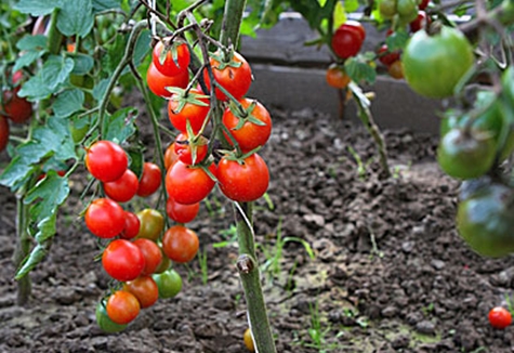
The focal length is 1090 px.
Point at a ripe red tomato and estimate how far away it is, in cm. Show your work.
Position in the image: (248, 126)
Edges: (240, 99), (255, 147)
Apparent size = √((255 - 240)² + (147 - 99)²) = 50 px
Physical size ≈ 3.6 cm
Distance from the camera = focal length · physical size / apparent size = 1090 · 3.6 / 50 = 78.5 cm
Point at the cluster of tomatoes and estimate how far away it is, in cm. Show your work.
Position in the image: (132, 238)
Edges: (115, 143), (143, 308)
Apparent size = √((143 - 115)² + (308 - 143)²) = 167 px
Physical size ≈ 14.6 cm
Distance from the camera = focal length · physical size / apparent size = 1090 · 14.6 / 167 = 95.3 cm
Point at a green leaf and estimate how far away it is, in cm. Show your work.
Position in the image: (48, 196)
Edges: (33, 218), (61, 177)
Apparent size = √((61 - 33)² + (218 - 177)²) = 50 px
Physical size ≈ 4.3 cm
Distance from the camera = focal length · physical size / apparent size = 1090 · 4.3 / 50 = 93.7 cm
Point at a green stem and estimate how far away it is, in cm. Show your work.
Position in the image: (22, 249)
Edges: (21, 194), (23, 304)
Apparent size = √((23 - 21)² + (304 - 194)²) = 110 px
Physical size ≈ 11.7 cm
Distance from the camera = focal length · physical size / apparent size = 1090 · 11.7 / 110 = 115.9 cm
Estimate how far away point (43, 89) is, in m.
1.003
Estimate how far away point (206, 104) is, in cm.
75.2
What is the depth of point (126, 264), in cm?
91.1
